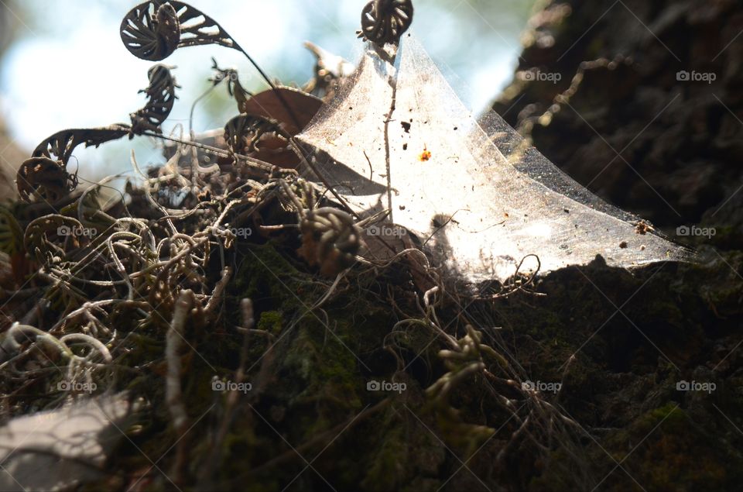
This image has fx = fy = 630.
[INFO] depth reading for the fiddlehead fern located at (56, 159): 14.8 cm
